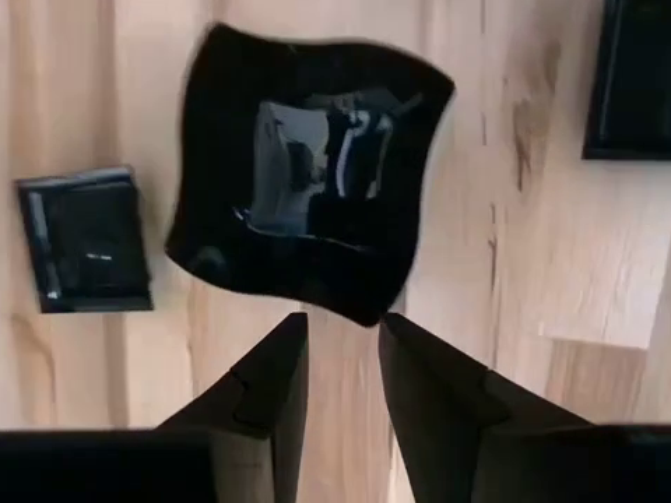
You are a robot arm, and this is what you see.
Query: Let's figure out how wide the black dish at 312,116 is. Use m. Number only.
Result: 0.088
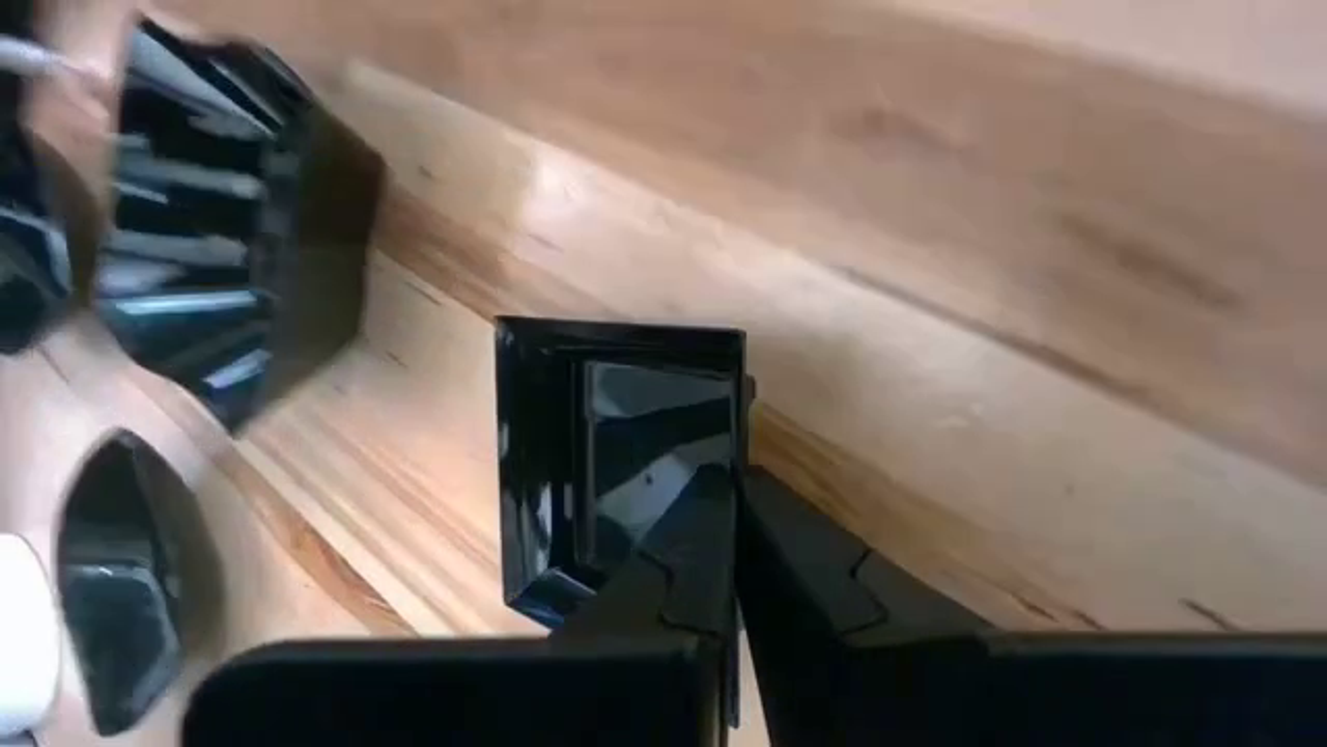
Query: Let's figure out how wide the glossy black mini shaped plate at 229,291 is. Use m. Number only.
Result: 0.069
